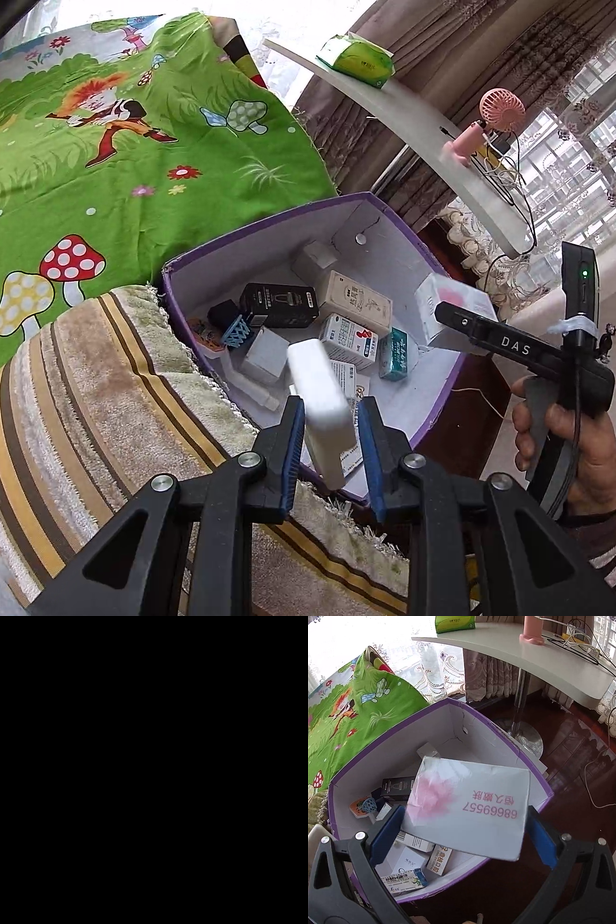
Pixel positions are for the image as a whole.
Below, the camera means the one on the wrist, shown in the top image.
Between pixel (376, 144) and pixel (231, 210), the one closer to the camera is pixel (231, 210).
The depth of the slim white box at (321, 393) is 12.4 centimeters.
Along the camera's viewing axis, pixel (518, 232) is 41.7 centimeters out.
